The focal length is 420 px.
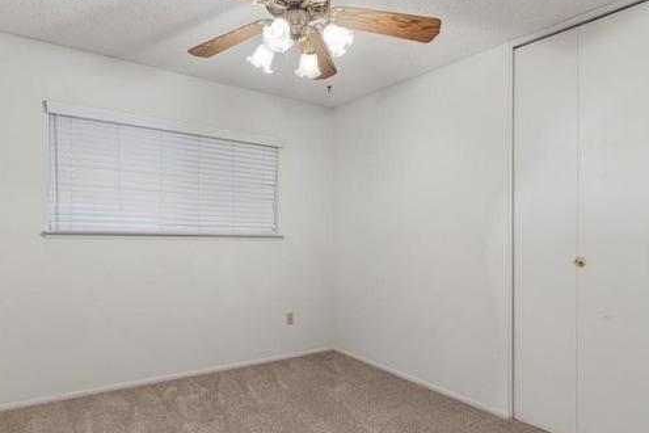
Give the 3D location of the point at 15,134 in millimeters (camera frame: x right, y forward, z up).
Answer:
(-1972, 2592, 520)

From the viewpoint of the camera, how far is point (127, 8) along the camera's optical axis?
2330mm

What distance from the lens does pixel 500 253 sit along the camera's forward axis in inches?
108

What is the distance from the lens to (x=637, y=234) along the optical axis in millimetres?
2193

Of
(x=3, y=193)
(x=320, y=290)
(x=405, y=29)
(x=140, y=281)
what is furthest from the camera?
(x=320, y=290)

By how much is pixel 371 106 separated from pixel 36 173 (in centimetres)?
263

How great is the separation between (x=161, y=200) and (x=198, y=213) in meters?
0.31

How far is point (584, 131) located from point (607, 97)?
19 centimetres

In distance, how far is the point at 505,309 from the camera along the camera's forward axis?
2.71 m

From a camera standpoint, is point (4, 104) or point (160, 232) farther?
point (160, 232)

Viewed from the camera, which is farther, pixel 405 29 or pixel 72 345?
pixel 72 345

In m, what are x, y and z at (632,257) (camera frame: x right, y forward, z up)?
(1.56, 2.20, -0.22)

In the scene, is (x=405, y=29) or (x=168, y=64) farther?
(x=168, y=64)

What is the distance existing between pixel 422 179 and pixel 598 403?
1.79m

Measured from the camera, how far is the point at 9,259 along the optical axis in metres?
2.54

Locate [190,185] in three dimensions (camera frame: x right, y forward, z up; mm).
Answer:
(-1083, 3335, 245)

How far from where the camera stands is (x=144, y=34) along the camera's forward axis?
8.64 feet

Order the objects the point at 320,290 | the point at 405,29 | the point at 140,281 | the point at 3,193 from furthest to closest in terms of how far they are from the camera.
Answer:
1. the point at 320,290
2. the point at 140,281
3. the point at 3,193
4. the point at 405,29

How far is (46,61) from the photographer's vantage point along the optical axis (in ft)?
8.93

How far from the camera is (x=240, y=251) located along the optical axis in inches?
139

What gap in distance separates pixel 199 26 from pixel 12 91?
128cm

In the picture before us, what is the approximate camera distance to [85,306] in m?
2.79

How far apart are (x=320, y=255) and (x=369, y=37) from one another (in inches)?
80.2
